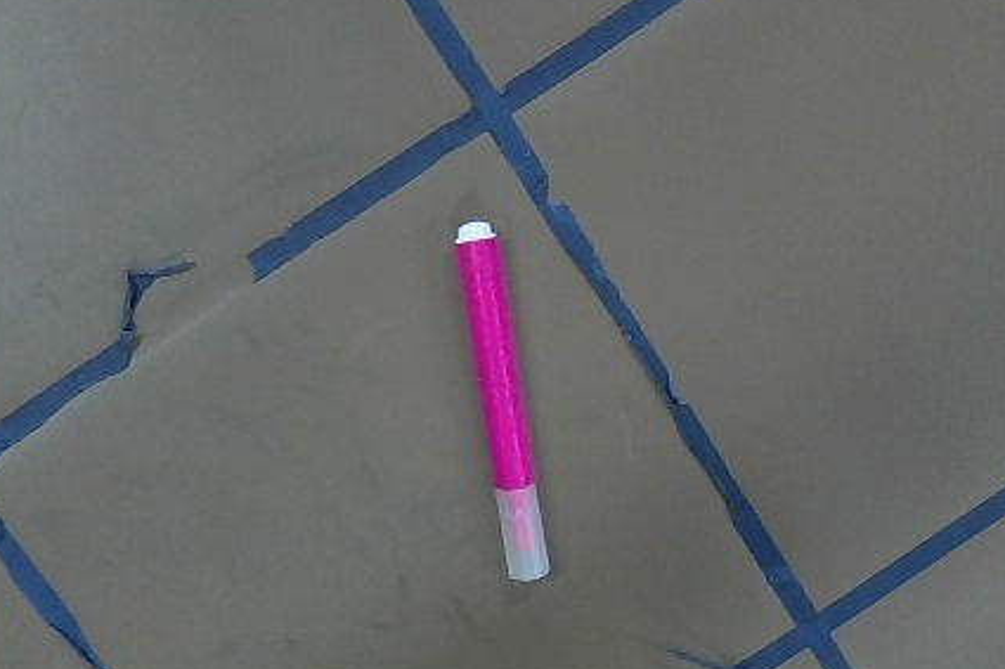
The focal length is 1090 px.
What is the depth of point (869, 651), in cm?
43.9
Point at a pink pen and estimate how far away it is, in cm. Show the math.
Location: (476, 247)
Edge pixels: (473, 222), (531, 579)
Apparent size = √((531 − 473)² + (579 − 222)²) = 362 px
Real size ≈ 13.5 cm
Depth = focal length × real size / apparent size = 1090 × 13.5 / 362 = 40.6 cm
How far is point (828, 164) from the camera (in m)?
0.41
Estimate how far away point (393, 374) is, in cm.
41.0
